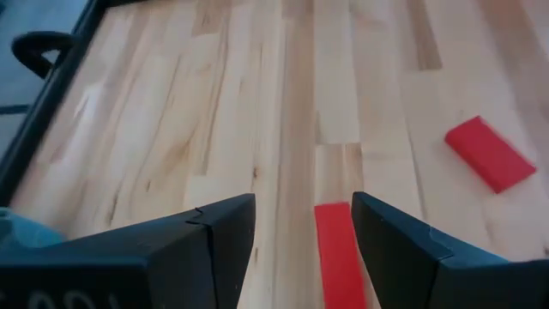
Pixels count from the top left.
measured fingertip distance to the red bar block at <337, 249>: 126 mm
